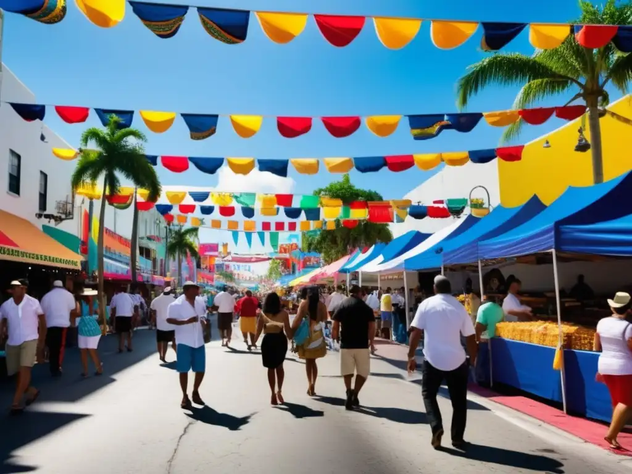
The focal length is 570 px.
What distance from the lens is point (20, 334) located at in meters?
7.45

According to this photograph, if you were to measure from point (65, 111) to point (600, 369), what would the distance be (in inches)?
443

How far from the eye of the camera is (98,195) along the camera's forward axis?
25.4m

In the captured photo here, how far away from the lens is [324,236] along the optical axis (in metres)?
41.8

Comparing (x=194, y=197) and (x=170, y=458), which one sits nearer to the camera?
(x=170, y=458)

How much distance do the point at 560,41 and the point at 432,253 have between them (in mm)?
6407

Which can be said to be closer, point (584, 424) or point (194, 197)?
point (584, 424)

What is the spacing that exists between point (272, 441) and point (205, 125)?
8136 millimetres

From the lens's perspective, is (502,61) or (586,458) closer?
(586,458)

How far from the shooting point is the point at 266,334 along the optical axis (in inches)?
313

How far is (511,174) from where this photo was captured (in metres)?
24.7

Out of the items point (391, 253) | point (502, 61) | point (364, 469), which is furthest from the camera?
point (391, 253)

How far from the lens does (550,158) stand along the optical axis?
21.5m

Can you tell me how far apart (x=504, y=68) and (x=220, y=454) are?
13.4 metres

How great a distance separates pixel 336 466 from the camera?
5.07 meters

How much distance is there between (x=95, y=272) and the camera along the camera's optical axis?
29.0 metres

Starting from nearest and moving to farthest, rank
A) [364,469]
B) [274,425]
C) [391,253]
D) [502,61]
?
[364,469]
[274,425]
[502,61]
[391,253]

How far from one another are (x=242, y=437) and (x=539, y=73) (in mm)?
13407

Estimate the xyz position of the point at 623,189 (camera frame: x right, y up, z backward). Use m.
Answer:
(4.80, 0.75, -8.90)

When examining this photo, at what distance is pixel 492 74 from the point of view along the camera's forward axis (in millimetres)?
15430

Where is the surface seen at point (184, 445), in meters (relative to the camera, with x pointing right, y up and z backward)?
(-1.33, -2.12, -5.76)

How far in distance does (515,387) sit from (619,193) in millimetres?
3459

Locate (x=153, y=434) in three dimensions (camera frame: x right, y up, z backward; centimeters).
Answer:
(-179, -217, -627)
